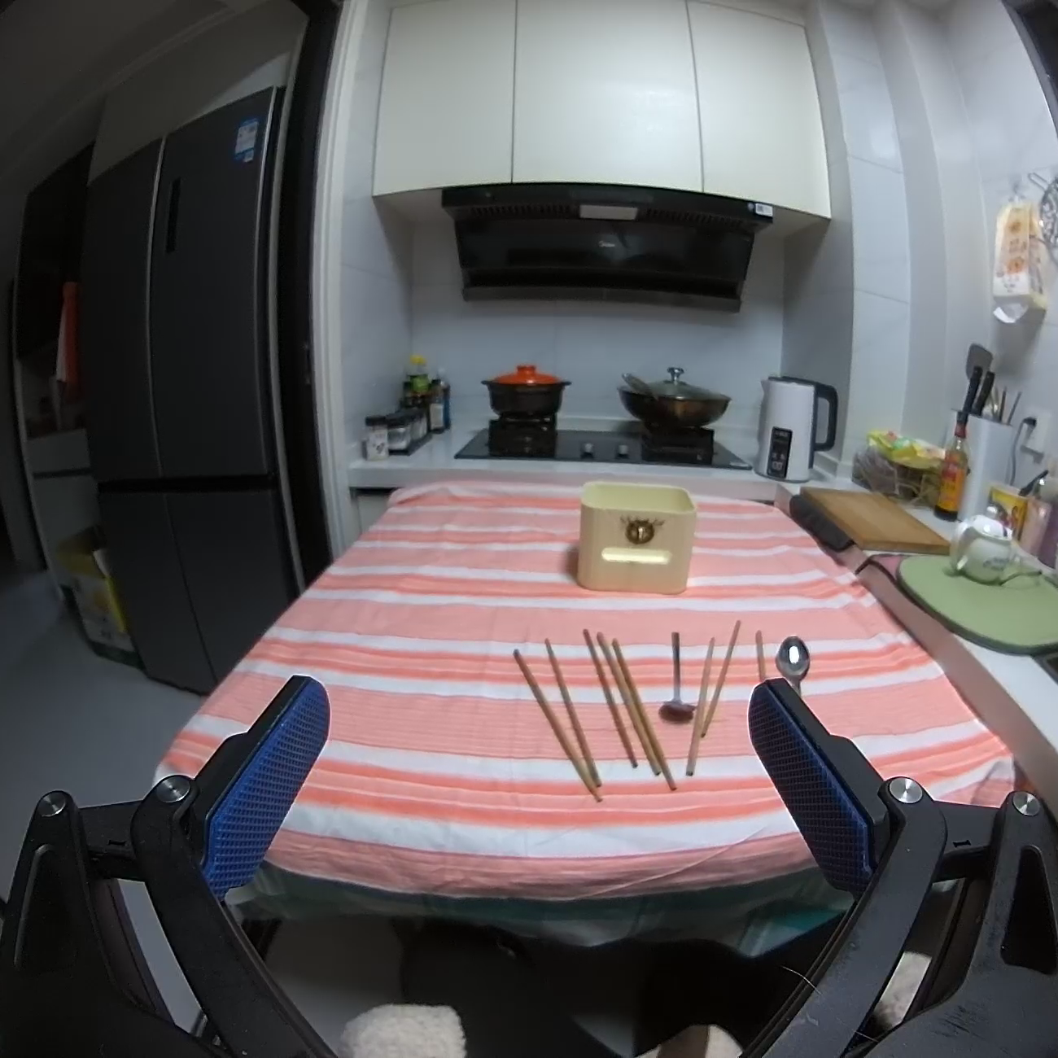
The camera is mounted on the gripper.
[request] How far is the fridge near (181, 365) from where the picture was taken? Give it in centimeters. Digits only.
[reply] 104.1
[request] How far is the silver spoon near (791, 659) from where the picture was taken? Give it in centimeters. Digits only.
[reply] 52.2
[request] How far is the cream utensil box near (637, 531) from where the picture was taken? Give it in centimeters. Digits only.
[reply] 68.1
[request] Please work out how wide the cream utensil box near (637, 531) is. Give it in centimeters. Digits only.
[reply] 15.9
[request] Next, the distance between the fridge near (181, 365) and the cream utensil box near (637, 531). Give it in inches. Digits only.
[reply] 48.5
